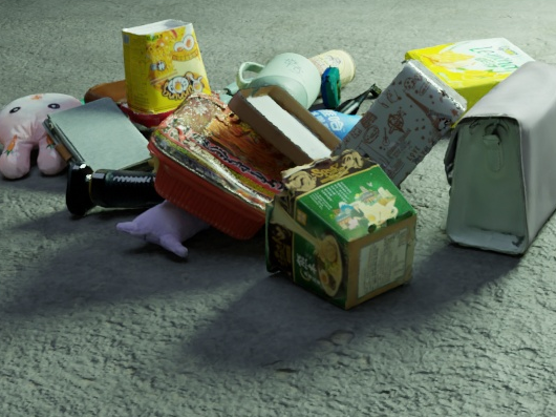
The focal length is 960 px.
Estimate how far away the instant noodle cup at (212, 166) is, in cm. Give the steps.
Opposite edges: (155, 129), (263, 225)
Physical size ≈ 15.4 cm
Size in pixels = √((263 − 155)² + (225 − 129)²) = 144 px
Distance from the camera = focal length × physical size / size in pixels = 960 × 15.4 / 144 = 102.7 cm
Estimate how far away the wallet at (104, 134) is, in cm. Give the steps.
Opposite edges: (50, 138), (146, 138)
Physical size ≈ 12.1 cm
Size in pixels = 146 − 50 = 96 px
Distance from the camera = focal length × physical size / size in pixels = 960 × 12.1 / 96 = 121.0 cm
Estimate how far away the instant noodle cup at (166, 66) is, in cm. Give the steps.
Opposite edges: (158, 21), (157, 124)
Physical size ≈ 13.7 cm
Size in pixels = √((158 − 157)² + (124 − 21)²) = 103 px
Distance from the camera = focal length × physical size / size in pixels = 960 × 13.7 / 103 = 127.7 cm
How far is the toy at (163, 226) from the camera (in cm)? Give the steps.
Opposite edges: (117, 224), (187, 254)
Physical size ≈ 8.1 cm
Size in pixels = √((187 − 117)² + (254 − 224)²) = 76 px
Distance from the camera = focal length × physical size / size in pixels = 960 × 8.1 / 76 = 102.3 cm
